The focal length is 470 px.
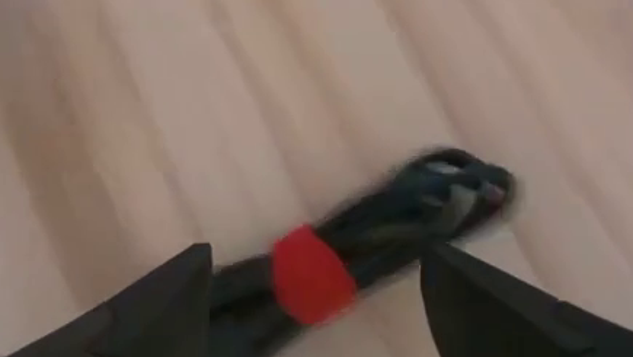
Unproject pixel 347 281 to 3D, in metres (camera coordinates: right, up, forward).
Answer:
(0.008, -0.029, 0.135)

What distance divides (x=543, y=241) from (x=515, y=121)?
4.0 cm

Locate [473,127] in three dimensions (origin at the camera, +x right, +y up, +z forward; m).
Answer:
(0.052, 0.017, 0.163)

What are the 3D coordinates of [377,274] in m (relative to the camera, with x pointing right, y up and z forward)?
(0.018, -0.028, 0.140)

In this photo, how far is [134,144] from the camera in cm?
16.2

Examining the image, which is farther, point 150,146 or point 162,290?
point 150,146

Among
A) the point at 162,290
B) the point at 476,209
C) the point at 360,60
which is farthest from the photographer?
the point at 360,60

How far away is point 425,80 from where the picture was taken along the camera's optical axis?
0.17 metres

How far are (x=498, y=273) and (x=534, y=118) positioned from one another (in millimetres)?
90

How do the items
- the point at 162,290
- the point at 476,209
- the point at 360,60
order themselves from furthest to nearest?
the point at 360,60 → the point at 476,209 → the point at 162,290

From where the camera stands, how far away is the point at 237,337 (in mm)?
133

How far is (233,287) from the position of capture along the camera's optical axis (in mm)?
133

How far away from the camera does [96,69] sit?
16.5cm

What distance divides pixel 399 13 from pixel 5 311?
0.565 feet

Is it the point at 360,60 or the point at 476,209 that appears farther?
the point at 360,60

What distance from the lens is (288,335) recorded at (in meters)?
0.14

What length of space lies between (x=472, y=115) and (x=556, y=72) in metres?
0.03

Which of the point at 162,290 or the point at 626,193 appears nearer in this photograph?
the point at 162,290

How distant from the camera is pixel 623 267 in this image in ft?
0.52

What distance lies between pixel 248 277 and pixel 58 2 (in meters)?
0.13

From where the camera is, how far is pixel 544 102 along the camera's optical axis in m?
0.16

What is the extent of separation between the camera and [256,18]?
6.62 inches

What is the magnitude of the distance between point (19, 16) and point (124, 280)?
10.7 centimetres
